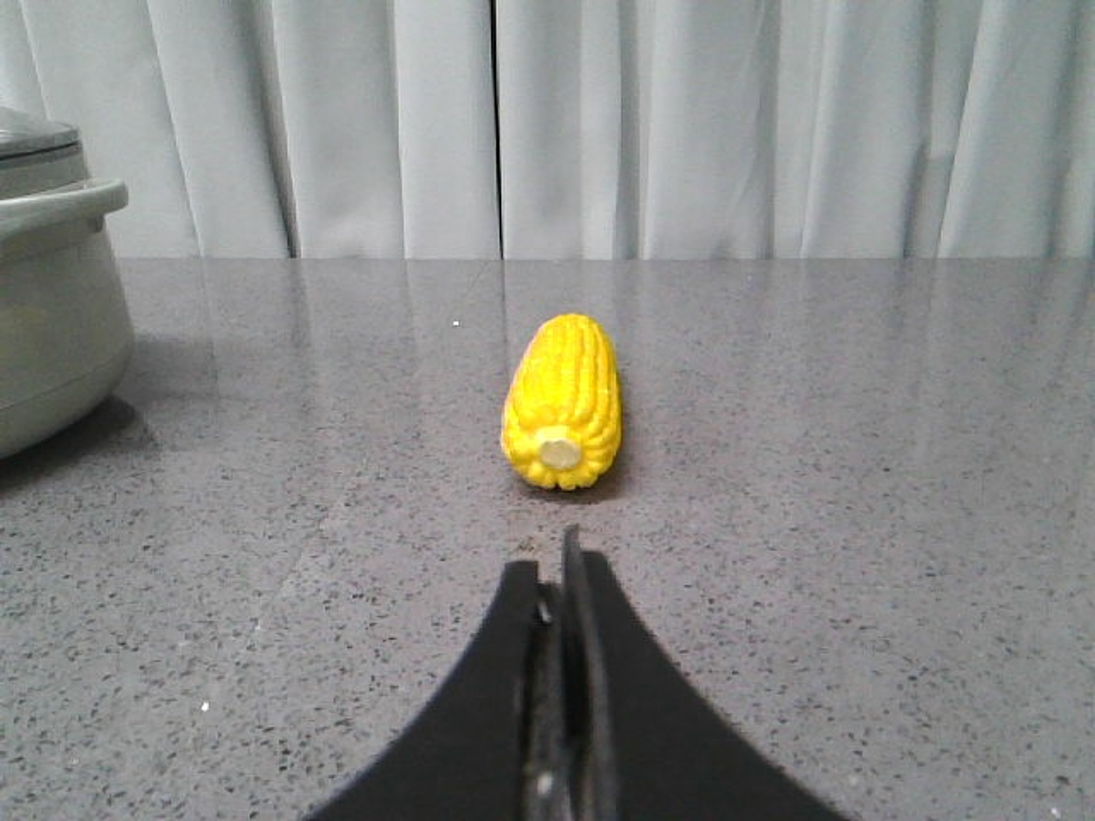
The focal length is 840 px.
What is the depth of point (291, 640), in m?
0.273
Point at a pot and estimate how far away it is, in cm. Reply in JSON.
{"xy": [65, 332], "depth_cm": 38.7}
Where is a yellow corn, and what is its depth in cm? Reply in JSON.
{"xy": [560, 418], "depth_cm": 34.1}
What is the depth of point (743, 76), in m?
0.696
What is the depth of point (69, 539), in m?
0.334
